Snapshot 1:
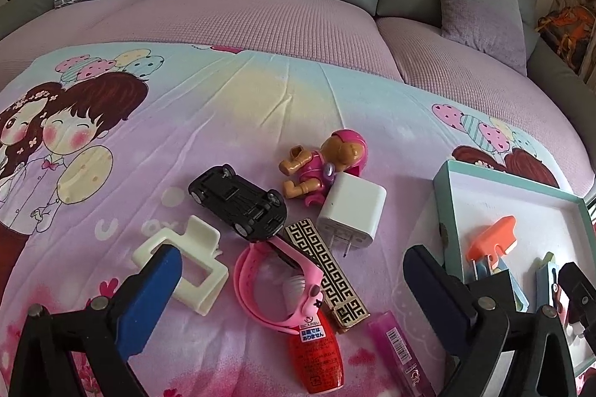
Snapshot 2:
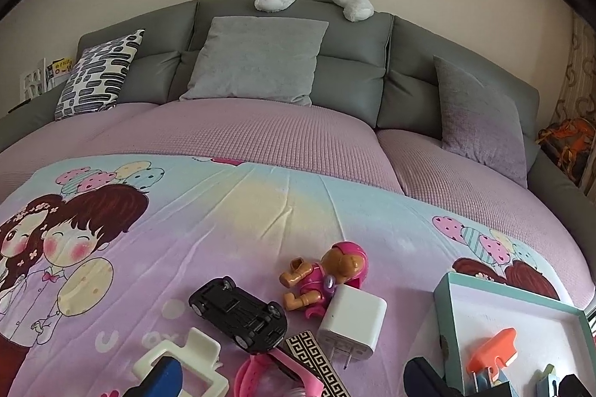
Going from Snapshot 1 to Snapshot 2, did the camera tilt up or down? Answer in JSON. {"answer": "up"}
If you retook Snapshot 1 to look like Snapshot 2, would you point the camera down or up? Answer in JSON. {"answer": "up"}
